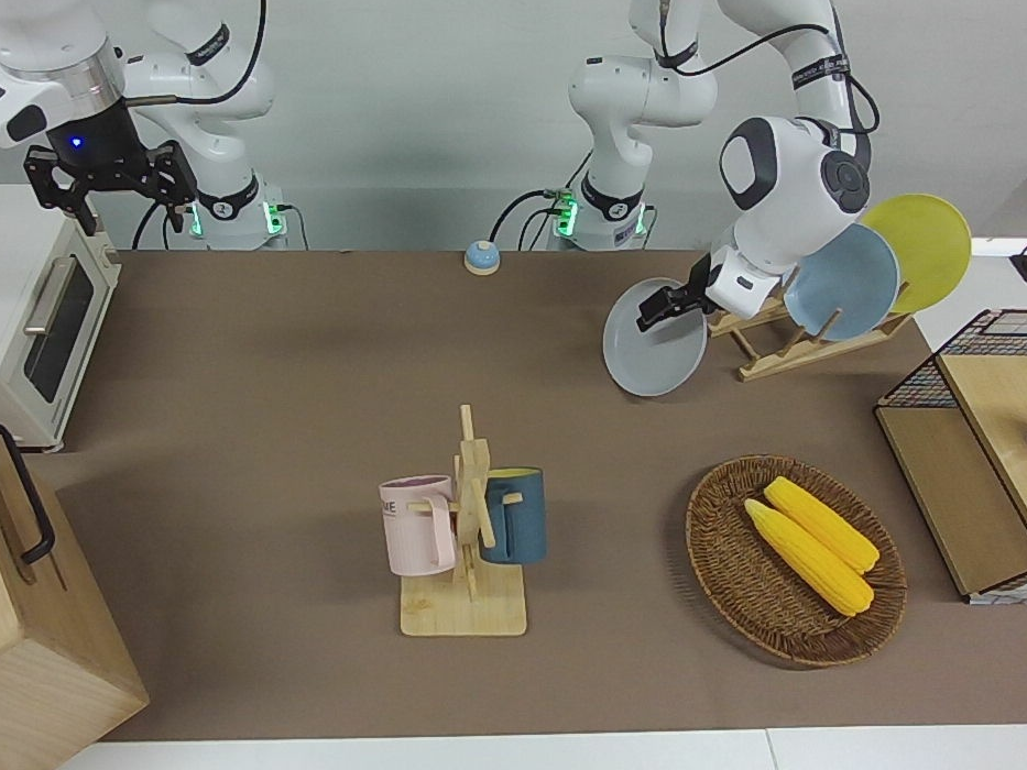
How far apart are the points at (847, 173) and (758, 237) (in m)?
0.109
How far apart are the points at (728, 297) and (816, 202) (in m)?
0.142
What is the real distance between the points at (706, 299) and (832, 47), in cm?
33.1
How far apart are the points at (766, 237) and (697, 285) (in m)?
0.129
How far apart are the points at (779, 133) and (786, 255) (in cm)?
14.0
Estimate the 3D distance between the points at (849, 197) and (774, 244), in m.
0.089
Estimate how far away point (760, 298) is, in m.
0.829
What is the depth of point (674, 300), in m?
0.917
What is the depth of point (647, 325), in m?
0.994
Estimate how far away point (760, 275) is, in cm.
82.8
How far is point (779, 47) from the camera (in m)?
0.859
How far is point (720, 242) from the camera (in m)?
0.858
